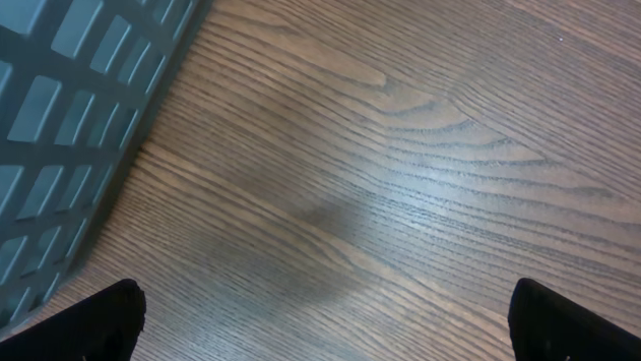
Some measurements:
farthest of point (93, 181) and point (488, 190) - point (488, 190)
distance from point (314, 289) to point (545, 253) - 17.2 centimetres
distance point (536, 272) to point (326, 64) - 21.8 centimetres
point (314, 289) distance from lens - 24.1 centimetres
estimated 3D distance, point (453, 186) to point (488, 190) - 2.6 centimetres
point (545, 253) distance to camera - 24.1 centimetres
